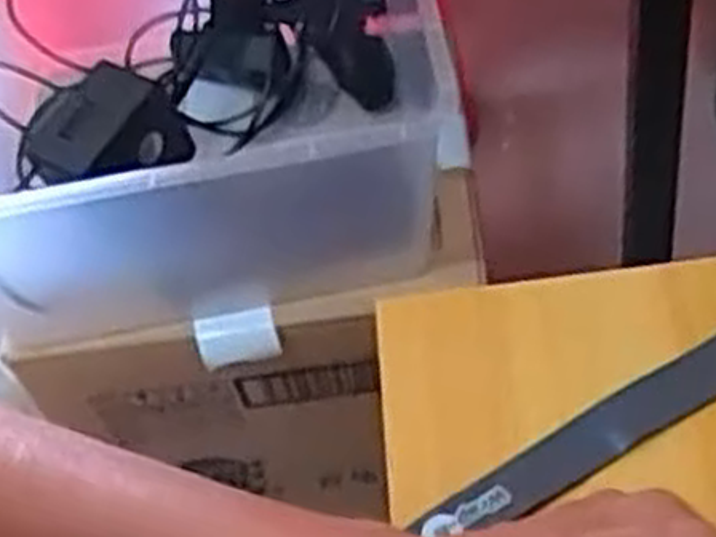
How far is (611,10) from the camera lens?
121.3 cm

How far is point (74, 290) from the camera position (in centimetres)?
69.6

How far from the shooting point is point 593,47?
121.4cm

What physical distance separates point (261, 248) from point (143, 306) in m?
0.079

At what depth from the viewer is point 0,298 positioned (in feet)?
2.262

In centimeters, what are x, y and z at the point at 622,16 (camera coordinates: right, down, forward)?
(25.9, -24.7, 120.3)

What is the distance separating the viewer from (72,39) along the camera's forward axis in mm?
865

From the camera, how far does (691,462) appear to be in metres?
0.392

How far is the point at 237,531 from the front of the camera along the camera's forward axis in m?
0.323

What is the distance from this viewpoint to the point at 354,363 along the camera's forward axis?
0.748 m

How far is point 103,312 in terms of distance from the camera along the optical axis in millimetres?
719

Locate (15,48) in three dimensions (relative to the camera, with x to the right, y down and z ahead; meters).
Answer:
(-0.234, -0.151, 0.885)

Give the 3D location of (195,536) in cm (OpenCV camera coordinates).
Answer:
(-4.1, 6.8, 32.1)

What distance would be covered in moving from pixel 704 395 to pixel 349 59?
1.555ft
